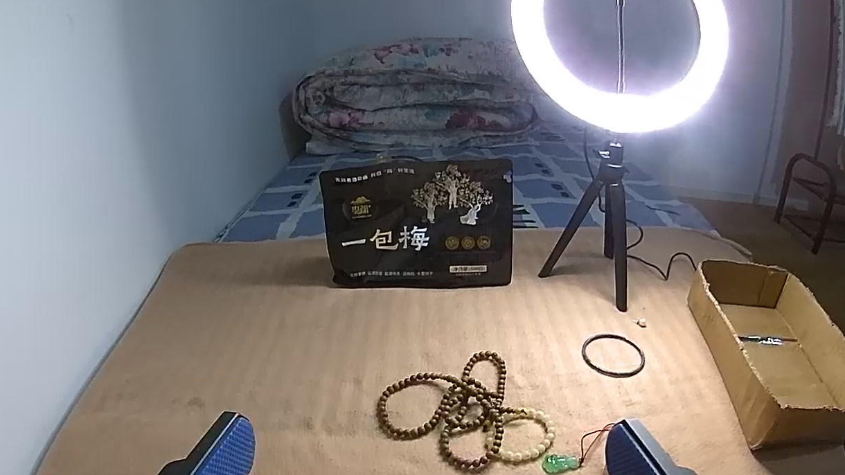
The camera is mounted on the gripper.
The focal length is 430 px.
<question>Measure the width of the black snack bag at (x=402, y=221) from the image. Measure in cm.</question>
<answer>16.0 cm</answer>
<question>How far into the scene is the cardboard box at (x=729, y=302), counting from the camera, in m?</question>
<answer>0.479 m</answer>
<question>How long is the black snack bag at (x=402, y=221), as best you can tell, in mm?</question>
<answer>235 mm</answer>
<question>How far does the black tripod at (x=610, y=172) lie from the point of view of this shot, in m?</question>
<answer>0.472 m</answer>
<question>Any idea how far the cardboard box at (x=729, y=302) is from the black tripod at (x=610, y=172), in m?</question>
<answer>0.251 m</answer>
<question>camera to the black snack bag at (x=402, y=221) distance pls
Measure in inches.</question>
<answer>21.0 in</answer>
